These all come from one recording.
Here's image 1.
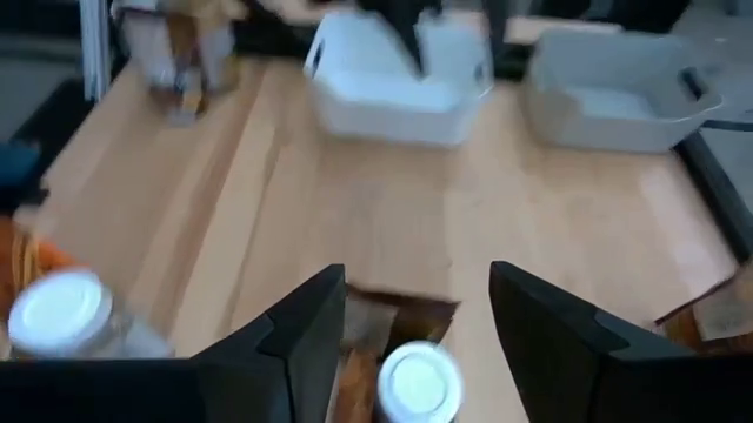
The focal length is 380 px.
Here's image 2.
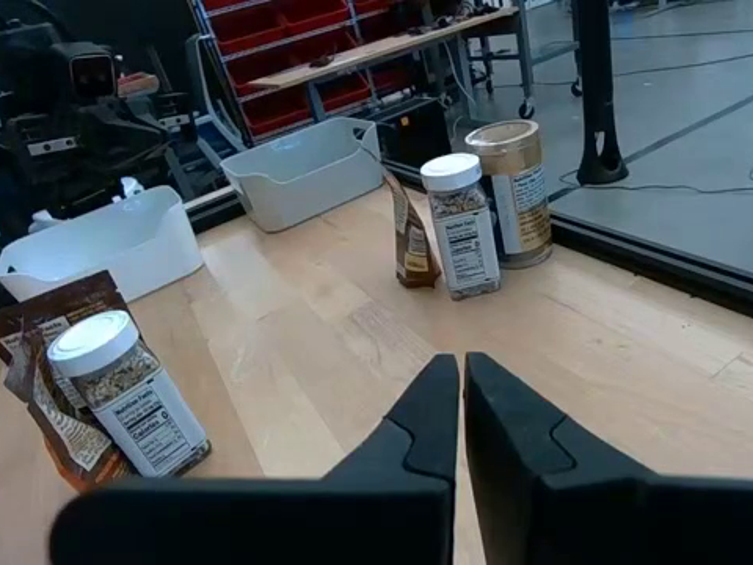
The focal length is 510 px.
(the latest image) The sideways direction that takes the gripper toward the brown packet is left.
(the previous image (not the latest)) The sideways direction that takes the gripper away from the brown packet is left.
